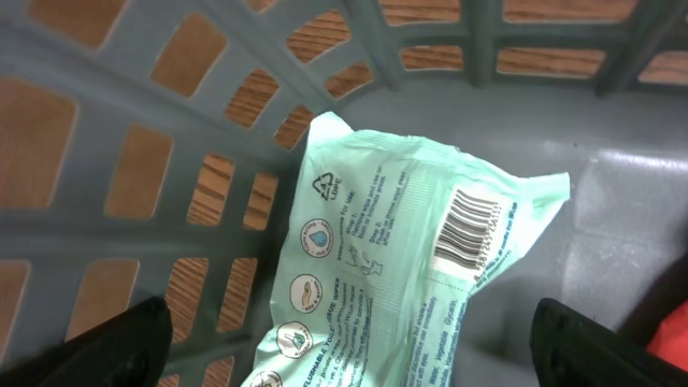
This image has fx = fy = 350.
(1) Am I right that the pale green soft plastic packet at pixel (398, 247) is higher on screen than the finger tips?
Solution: Yes.
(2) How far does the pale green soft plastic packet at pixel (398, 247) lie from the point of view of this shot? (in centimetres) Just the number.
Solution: 10
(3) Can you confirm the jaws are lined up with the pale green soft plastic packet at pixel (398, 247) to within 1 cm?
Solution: No.
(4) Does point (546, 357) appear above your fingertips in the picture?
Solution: No.
